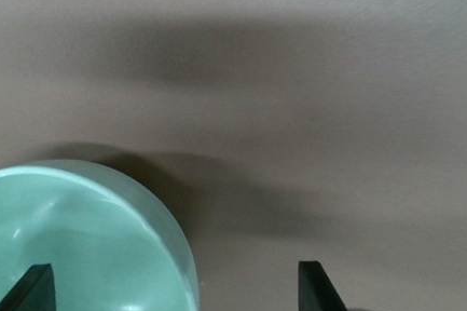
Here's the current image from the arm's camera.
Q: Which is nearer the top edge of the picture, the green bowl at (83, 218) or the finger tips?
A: The green bowl at (83, 218)
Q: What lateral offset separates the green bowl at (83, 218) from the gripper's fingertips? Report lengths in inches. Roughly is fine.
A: Left 2 inches
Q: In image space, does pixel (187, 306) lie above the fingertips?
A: No
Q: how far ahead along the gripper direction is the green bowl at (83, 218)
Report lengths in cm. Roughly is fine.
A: 7 centimetres
